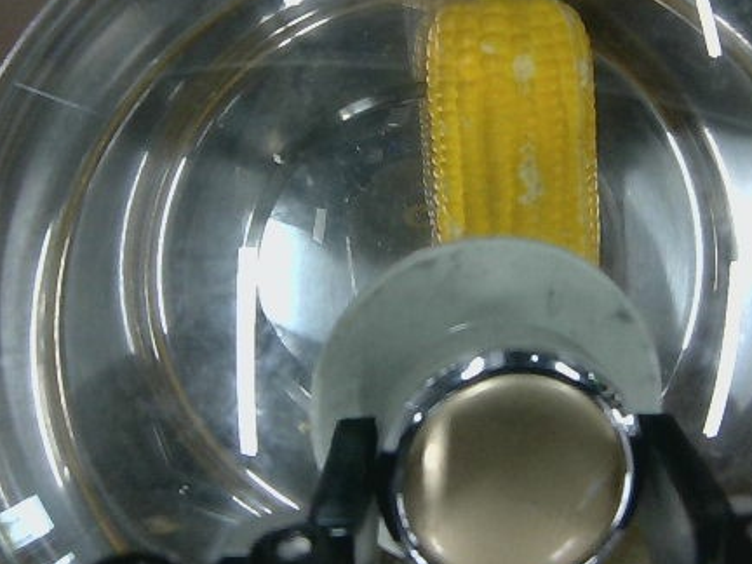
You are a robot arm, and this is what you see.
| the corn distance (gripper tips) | 9.4 centimeters. |
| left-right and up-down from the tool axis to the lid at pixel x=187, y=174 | Left 8.5 centimeters and up 4.8 centimeters. |
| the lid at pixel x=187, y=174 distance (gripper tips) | 12.2 centimeters. |
